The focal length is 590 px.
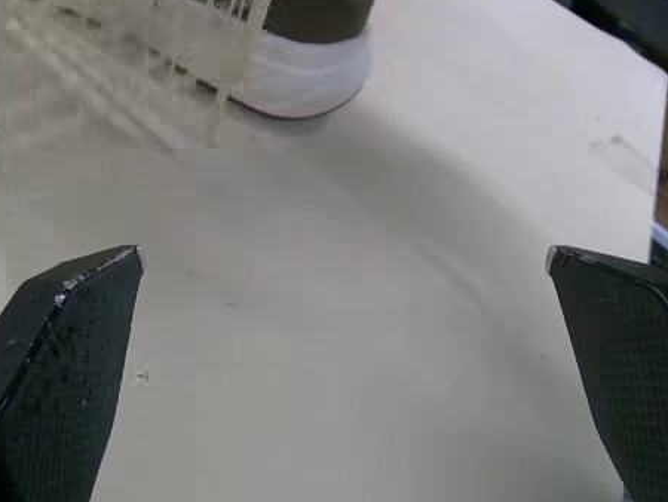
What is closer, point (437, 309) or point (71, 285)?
point (71, 285)

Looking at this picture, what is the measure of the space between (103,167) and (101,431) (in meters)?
0.16

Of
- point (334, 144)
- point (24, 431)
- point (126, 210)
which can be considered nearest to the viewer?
point (24, 431)

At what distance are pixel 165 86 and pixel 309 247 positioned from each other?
0.10 metres

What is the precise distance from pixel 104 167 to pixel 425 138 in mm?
185

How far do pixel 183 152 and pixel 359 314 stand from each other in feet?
0.33

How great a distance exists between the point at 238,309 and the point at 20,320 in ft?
0.45

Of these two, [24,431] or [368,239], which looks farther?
[368,239]

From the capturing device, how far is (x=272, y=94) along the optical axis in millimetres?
282

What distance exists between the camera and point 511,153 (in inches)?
14.49

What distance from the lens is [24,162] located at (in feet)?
0.67

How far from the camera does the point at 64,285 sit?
7.2 centimetres

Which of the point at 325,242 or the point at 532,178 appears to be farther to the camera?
the point at 532,178

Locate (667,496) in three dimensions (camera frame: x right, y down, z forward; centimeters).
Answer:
(3.9, 2.9, 7.2)

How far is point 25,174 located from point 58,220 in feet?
0.08

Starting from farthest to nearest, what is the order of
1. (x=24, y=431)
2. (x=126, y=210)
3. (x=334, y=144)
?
(x=334, y=144) > (x=126, y=210) > (x=24, y=431)

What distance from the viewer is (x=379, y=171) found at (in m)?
0.29

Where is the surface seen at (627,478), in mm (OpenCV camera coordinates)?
(39, 30, 82)

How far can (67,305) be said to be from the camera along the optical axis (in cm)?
7.0

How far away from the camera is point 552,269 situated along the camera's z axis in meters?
0.10

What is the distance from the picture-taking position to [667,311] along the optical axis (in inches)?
2.83

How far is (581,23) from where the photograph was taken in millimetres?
624

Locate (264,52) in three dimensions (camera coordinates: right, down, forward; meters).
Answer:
(-0.033, -0.094, 0.273)
